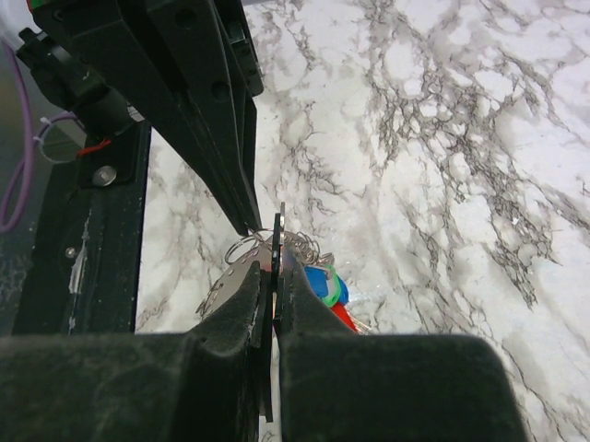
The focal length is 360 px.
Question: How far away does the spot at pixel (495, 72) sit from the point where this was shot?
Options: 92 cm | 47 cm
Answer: 47 cm

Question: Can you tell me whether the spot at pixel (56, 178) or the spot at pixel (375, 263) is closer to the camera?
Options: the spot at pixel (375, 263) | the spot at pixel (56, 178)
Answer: the spot at pixel (375, 263)

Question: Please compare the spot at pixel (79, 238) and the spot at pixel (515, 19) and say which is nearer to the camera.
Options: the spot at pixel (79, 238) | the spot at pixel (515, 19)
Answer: the spot at pixel (79, 238)

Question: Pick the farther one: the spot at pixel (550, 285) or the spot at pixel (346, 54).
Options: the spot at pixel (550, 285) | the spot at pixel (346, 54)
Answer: the spot at pixel (346, 54)

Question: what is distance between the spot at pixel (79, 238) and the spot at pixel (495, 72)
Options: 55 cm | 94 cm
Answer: 55 cm

